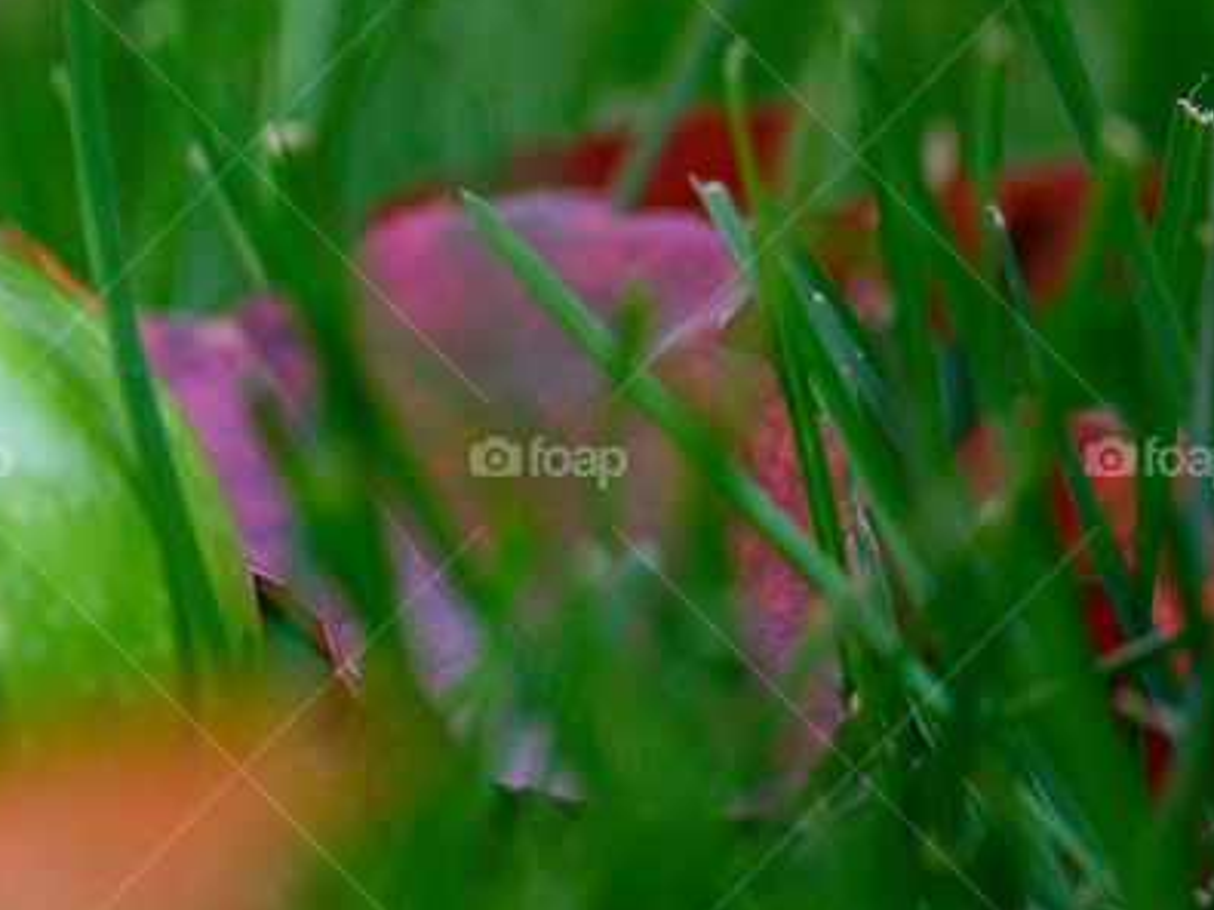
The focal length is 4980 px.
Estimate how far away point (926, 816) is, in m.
0.26
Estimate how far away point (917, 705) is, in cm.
26.5
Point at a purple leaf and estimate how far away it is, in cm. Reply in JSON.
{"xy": [505, 407], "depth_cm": 29.7}
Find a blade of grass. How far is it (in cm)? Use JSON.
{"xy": [127, 321], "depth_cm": 26.8}
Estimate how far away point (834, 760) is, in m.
0.27
